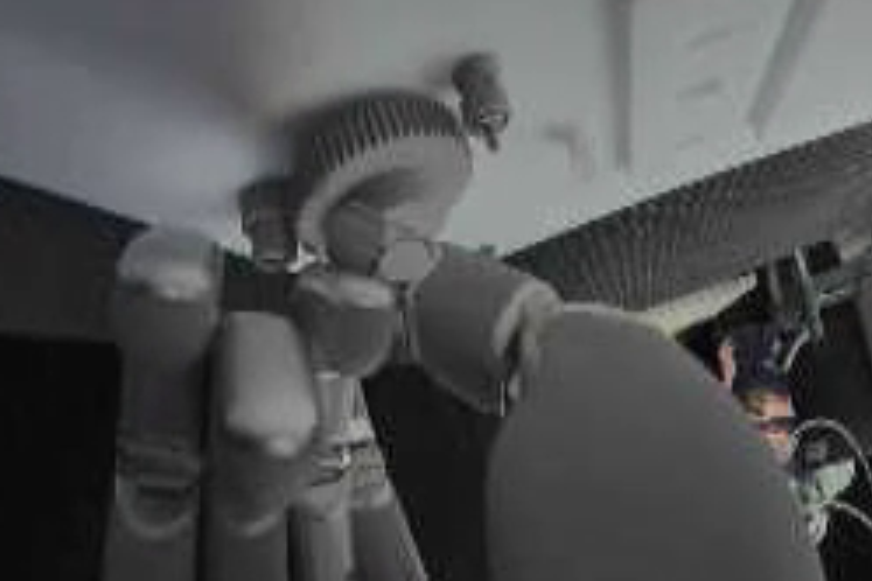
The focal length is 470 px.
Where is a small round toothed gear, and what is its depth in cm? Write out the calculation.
Pixel: (400, 155)
Edge pixels: (294, 178), (471, 155)
Apparent span = sqrt((471 - 294)^2 + (178 - 155)^2) = 178 px
Actual span: about 5.2 cm
Depth = focal length * actual span / apparent span = 470 * 5.2 / 178 = 13.7 cm
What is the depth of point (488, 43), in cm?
11.5
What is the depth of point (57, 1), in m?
0.063
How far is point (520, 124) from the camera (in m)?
0.154
